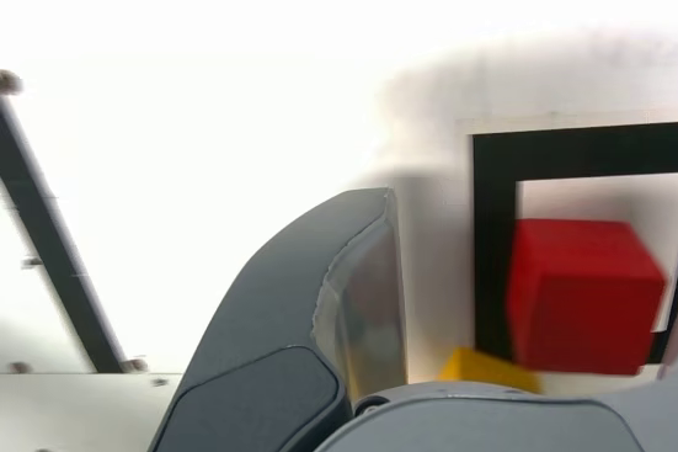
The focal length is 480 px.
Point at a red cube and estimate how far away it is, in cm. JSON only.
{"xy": [586, 285], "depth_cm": 14.8}
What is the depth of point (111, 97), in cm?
17.4
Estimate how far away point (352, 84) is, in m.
0.16
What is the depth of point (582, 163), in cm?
17.0
